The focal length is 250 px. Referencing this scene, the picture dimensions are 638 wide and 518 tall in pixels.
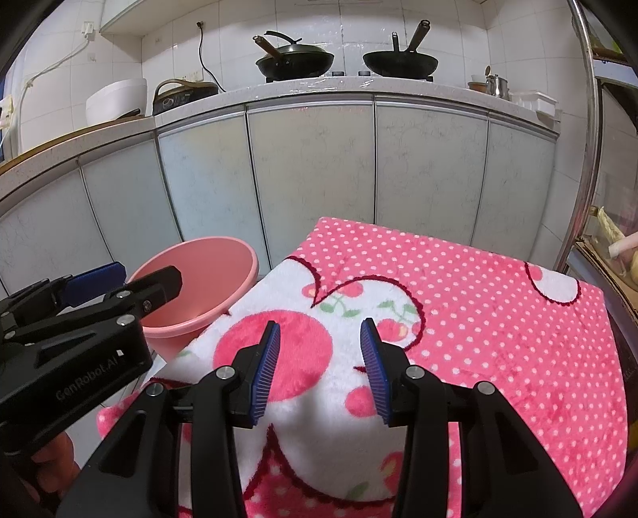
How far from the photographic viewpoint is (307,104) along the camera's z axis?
630 mm

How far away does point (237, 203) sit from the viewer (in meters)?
0.830

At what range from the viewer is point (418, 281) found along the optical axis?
281 mm

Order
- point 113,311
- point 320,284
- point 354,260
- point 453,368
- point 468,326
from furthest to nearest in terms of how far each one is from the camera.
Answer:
1. point 354,260
2. point 320,284
3. point 468,326
4. point 453,368
5. point 113,311

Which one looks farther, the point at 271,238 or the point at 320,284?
the point at 271,238

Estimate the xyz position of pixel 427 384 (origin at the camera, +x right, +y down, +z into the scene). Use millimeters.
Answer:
(36, 42, 68)

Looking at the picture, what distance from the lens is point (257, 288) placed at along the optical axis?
0.280 metres

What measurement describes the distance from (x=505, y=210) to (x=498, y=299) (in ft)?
2.404

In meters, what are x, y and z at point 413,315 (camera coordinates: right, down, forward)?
(0.098, 0.059, 0.240)

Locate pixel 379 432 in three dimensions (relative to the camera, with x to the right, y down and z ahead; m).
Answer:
(0.044, 0.128, 0.144)

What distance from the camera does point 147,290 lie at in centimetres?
9.9

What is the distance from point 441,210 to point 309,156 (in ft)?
1.567

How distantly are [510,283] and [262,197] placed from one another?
755 millimetres

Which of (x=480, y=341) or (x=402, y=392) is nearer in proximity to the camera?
(x=402, y=392)

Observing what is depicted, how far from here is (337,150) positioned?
703mm

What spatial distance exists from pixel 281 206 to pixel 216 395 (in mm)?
801

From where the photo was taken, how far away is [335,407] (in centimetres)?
16.6

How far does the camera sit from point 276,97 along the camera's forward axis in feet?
2.024

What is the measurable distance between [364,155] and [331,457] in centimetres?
74.6

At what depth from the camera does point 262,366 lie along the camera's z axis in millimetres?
83

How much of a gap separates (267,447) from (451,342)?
0.188 metres

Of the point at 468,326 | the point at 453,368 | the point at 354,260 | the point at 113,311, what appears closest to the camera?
the point at 113,311

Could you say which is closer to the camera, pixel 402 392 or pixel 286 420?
pixel 402 392
